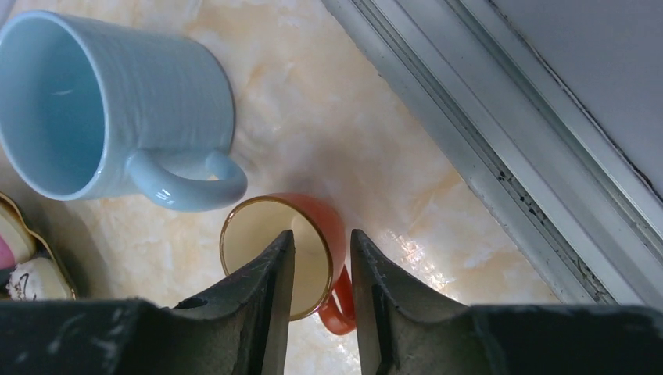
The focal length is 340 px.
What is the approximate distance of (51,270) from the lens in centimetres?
28.9

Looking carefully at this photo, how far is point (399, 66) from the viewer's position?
186 mm

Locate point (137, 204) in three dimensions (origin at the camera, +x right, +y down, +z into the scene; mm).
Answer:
(-159, 12, 275)

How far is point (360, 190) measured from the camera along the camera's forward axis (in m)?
0.202

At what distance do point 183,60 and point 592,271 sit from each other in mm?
248

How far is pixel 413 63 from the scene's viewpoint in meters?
0.185

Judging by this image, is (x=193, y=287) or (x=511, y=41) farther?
(x=193, y=287)

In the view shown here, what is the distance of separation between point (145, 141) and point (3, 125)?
89 mm

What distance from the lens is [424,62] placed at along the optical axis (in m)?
0.184

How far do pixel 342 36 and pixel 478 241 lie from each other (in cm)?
13.7

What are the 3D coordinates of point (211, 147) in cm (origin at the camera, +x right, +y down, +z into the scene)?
(-7.5, -2.7, 21.1)

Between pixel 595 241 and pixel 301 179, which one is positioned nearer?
pixel 595 241

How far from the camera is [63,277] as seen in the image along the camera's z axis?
28.9 centimetres

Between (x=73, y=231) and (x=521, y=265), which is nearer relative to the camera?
(x=521, y=265)

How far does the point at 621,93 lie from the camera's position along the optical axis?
0.503ft

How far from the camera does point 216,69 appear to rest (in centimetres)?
21.7

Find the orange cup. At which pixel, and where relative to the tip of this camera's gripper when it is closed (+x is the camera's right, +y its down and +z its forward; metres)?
[253, 238], offset (-0.036, 0.004, 0.022)

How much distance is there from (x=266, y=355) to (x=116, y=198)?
0.867 ft
